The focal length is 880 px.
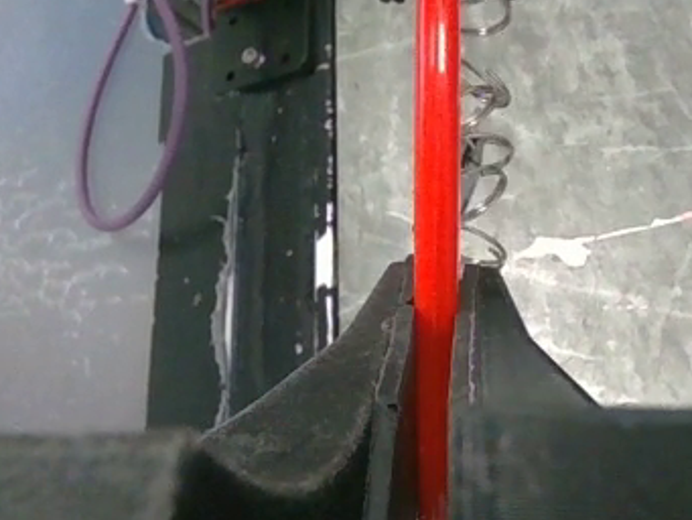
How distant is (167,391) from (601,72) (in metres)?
0.288

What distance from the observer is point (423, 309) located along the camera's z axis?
119 mm

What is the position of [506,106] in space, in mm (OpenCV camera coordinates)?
(83, -79, 443)

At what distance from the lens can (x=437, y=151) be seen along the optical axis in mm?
122

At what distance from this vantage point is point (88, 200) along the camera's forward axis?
58.9 centimetres

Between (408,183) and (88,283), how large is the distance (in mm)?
218

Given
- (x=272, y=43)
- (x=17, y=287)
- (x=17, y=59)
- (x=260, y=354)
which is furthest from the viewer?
(x=17, y=59)

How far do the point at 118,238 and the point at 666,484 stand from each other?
1.815 ft

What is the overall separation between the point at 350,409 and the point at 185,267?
449 mm

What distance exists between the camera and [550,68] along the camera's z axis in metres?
0.440

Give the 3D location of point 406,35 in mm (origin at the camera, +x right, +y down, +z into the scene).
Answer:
(35, -128, 496)

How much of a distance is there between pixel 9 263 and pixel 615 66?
1.345 ft

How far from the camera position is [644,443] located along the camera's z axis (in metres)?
0.033

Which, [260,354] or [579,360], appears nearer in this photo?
[579,360]

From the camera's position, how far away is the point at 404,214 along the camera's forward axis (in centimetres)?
46.3

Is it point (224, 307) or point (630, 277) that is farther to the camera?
point (224, 307)

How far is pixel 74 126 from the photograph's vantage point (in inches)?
24.43

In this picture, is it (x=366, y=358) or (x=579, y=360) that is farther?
(x=579, y=360)

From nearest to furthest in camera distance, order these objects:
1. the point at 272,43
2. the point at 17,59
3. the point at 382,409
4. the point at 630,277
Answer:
the point at 382,409 < the point at 630,277 < the point at 272,43 < the point at 17,59

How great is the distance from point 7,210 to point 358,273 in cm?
28.7

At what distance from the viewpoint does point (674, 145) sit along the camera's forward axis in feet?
1.286

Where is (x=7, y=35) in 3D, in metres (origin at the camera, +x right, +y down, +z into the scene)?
(-0.253, -0.171, 0.697)

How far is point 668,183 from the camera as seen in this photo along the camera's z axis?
389mm
